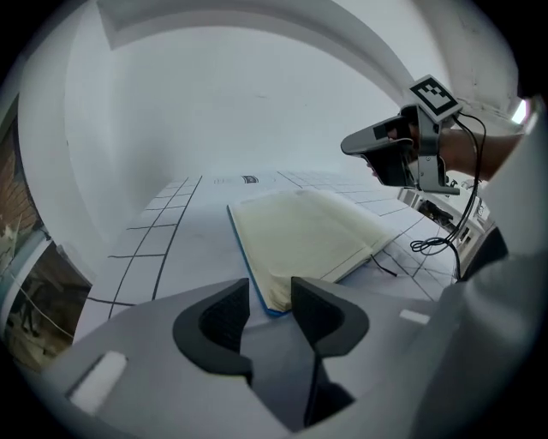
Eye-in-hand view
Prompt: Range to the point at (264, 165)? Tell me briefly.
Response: Estimated at 502 millimeters.

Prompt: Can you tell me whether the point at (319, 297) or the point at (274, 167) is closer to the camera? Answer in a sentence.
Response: The point at (319, 297) is in front.

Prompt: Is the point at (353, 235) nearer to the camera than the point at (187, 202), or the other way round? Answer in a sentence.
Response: It looks like the point at (353, 235) is nearer.

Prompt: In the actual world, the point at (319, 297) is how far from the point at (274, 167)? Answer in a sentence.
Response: It's about 519 millimeters.

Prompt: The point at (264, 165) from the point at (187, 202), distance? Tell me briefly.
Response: Roughly 348 millimeters.

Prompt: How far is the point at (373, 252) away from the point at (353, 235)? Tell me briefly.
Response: Around 40 millimeters.

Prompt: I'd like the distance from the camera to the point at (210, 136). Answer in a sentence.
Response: I'd estimate 376 millimeters.

